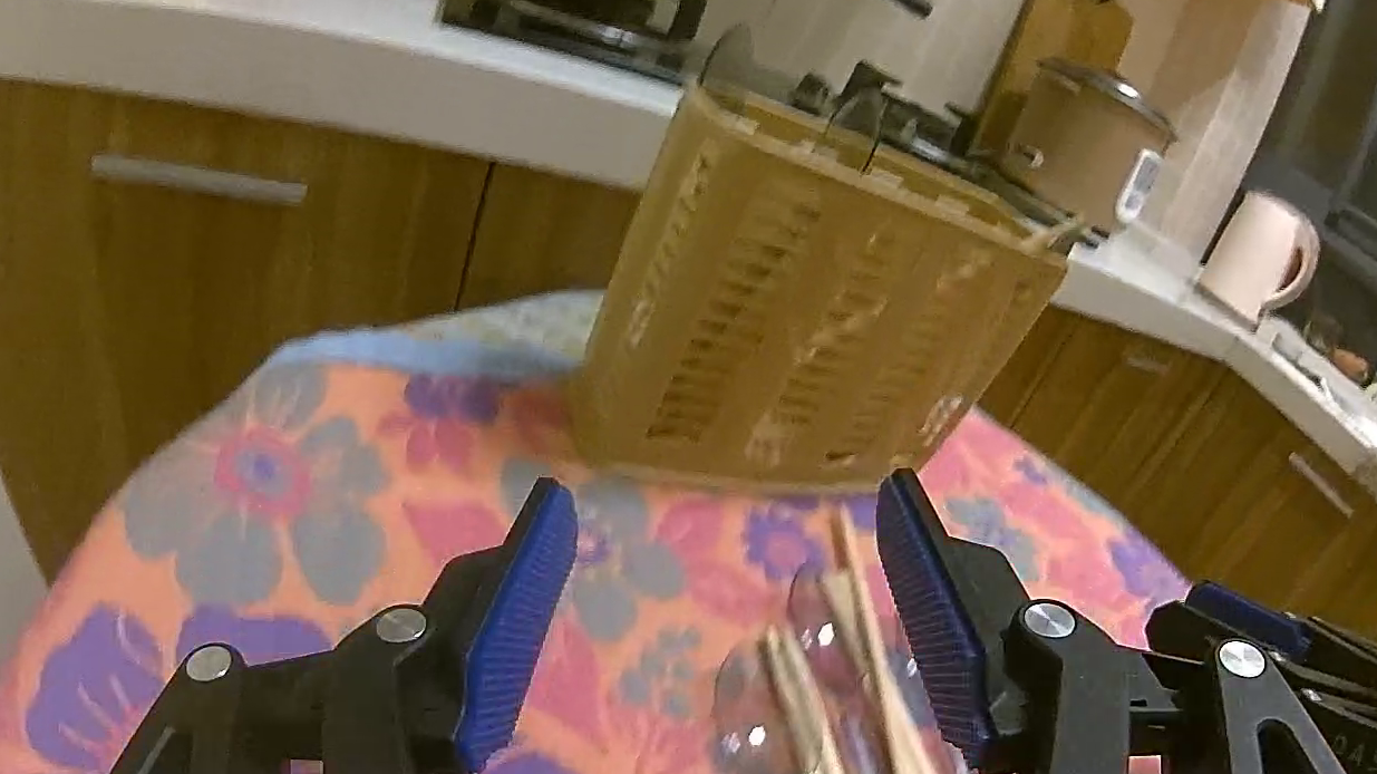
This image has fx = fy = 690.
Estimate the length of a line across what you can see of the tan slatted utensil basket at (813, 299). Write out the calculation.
Actual span ≈ 16.3 cm
Edges: (754, 486), (887, 148)
Span in the image = sqrt((887 - 754)^2 + (486 - 148)^2) = 363 px
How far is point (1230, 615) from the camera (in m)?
0.209
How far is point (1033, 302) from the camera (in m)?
0.291
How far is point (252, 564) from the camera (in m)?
0.159
